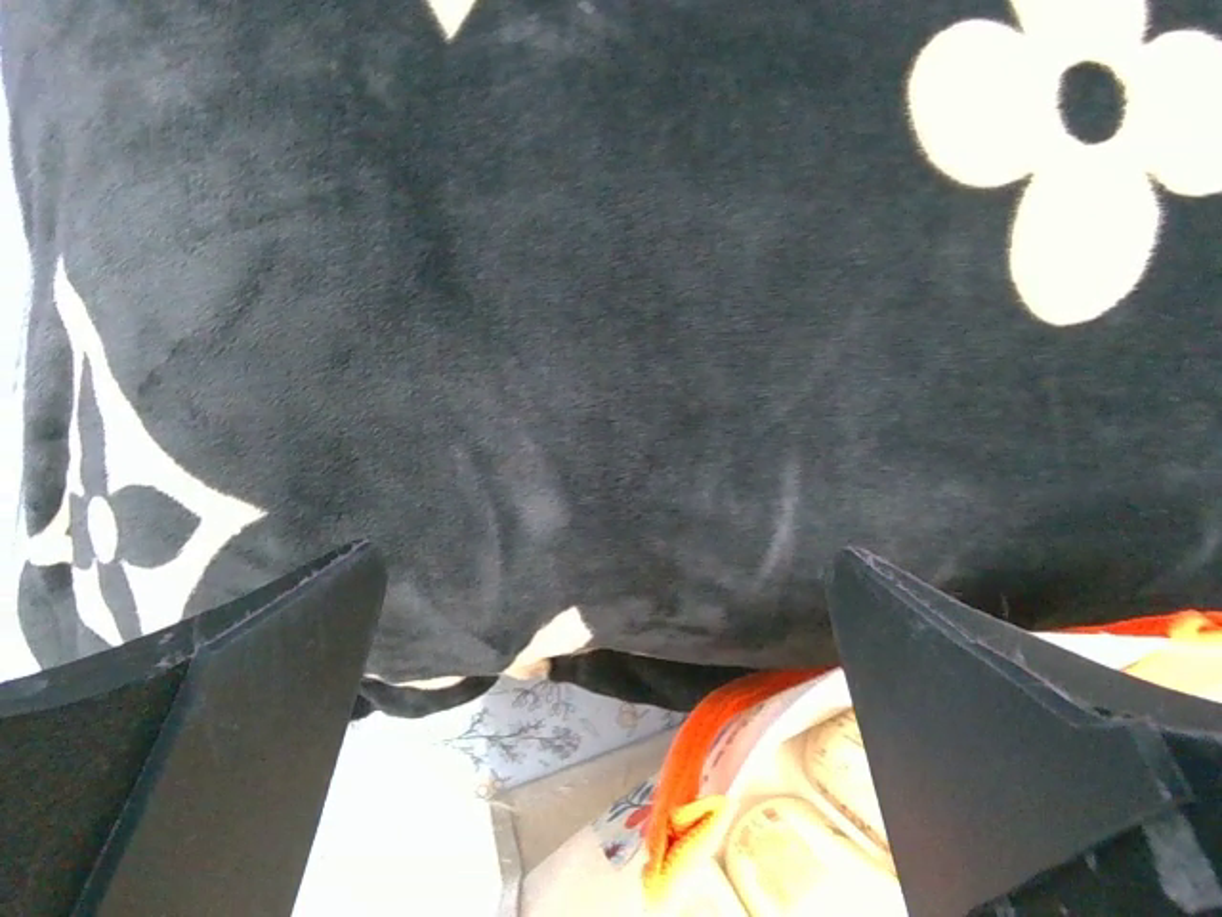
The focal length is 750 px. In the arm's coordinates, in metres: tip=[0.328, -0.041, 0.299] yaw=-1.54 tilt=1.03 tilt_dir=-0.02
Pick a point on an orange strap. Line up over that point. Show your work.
Orange strap: at (684, 831)
Going straight down, the gripper lands at: (577, 570)
Error right in the picture: about 0.027 m
Error up in the picture: about -0.069 m
Picture right, in the arm's axes = (cos(yaw), sin(yaw)) = (cos(-1.54), sin(-1.54)) = (0.031, -1.000)
Picture up, in the arm's axes = (-sin(yaw), cos(yaw)) = (1.000, 0.031)
Move = error right * picture right + error up * picture up = 0.027 * (0.031, -1.000) + (-0.069) * (1.000, 0.031) = (-0.068, -0.029) m
New position = tip + move = (0.328, -0.041) + (-0.068, -0.029) = (0.260, -0.070) m
Distance to move = sqrt((-0.068)^2 + (-0.029)^2) = 0.074 m
Lined up to begin with (within 0.02 m)? 0.074 >= 0.02, so no
